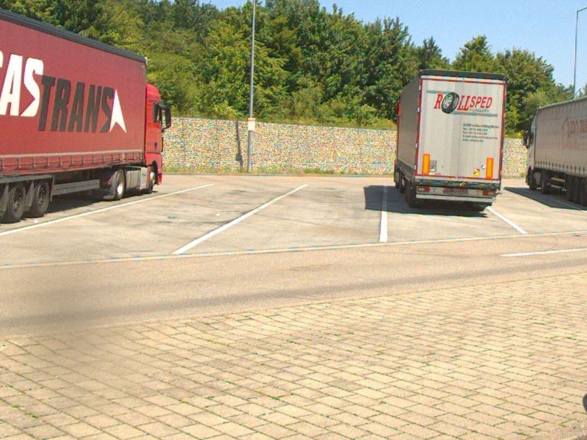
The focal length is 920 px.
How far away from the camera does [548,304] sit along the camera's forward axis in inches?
373

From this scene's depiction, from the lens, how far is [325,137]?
5273cm

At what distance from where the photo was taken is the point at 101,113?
24439 millimetres

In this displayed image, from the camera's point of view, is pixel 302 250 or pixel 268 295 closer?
pixel 268 295

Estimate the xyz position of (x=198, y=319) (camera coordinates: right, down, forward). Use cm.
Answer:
(-79, 80, 803)

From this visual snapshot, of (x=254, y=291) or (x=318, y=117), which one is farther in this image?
(x=318, y=117)

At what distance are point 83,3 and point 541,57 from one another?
128ft

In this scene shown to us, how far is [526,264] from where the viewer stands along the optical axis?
46.4 ft

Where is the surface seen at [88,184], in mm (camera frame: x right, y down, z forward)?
(-5150, -867, 24069)

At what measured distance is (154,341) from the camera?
7.33m

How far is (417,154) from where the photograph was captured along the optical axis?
25930 millimetres

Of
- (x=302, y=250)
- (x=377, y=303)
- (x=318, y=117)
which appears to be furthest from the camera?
(x=318, y=117)

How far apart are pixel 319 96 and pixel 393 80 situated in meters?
5.79

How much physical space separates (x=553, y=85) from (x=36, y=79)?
5863cm

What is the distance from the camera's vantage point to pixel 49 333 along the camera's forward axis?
838 centimetres

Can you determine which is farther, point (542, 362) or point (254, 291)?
point (254, 291)

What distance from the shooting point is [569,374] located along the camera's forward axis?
6340mm

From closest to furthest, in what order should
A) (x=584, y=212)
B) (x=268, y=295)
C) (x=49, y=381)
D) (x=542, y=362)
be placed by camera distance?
(x=49, y=381) < (x=542, y=362) < (x=268, y=295) < (x=584, y=212)

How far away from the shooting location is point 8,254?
15.3 metres

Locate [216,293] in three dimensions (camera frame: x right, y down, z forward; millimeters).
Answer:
(-875, 794, 10753)

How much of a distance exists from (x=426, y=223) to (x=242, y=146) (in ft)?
87.5

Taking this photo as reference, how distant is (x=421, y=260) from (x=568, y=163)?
2366cm

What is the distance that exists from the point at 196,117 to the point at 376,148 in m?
11.9
